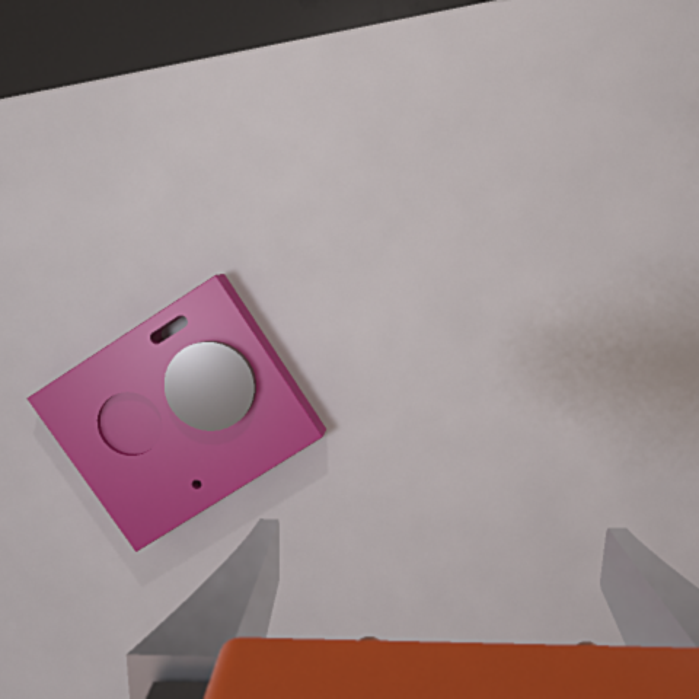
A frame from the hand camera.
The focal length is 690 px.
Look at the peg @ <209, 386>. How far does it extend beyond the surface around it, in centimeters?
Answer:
0.6
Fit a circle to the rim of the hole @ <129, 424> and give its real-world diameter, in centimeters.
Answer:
3.5
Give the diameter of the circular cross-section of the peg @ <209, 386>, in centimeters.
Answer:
4.7
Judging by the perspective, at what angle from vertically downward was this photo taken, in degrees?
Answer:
9
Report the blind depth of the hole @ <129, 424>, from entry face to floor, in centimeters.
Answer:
0.4
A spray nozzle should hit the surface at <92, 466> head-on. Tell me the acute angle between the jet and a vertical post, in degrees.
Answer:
0
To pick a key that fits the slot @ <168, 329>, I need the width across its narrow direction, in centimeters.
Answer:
0.7
